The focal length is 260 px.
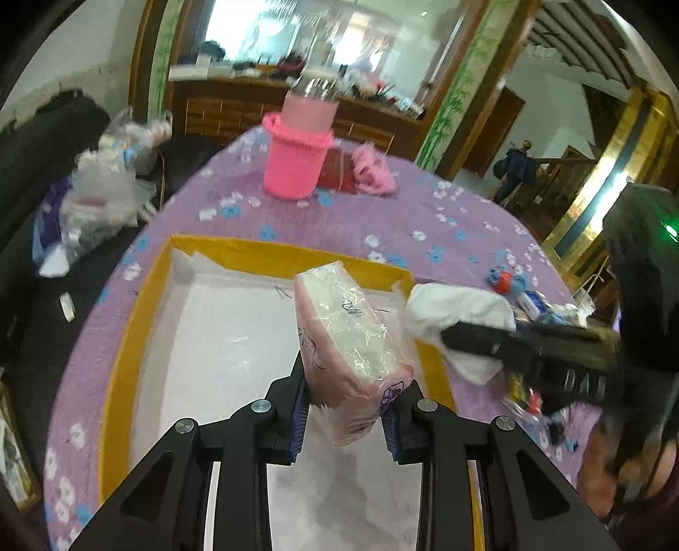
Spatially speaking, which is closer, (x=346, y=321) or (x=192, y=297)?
(x=346, y=321)

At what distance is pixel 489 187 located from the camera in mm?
3287

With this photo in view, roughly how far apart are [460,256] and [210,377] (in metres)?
0.381

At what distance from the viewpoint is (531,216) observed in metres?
2.296

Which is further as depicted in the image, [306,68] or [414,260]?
[414,260]

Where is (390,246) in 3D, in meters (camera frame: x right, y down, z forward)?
(0.064, -0.058, 0.343)

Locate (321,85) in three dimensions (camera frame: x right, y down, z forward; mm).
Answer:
(-25, -241, 238)

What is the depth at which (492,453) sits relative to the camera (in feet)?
0.184

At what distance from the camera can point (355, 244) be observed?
0.323 metres

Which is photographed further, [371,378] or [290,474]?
[290,474]

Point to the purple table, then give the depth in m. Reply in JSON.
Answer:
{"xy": [424, 211], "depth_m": 0.448}

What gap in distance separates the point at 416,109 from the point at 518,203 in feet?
7.713

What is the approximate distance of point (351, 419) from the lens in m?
0.086

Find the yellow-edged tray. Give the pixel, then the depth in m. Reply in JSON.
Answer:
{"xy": [263, 250], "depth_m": 0.220}

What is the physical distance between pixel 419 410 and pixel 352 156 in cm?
49.4

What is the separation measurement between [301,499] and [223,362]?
114 mm

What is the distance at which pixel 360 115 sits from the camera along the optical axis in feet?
2.935

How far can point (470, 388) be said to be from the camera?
0.234 m

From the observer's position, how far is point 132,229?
0.609m
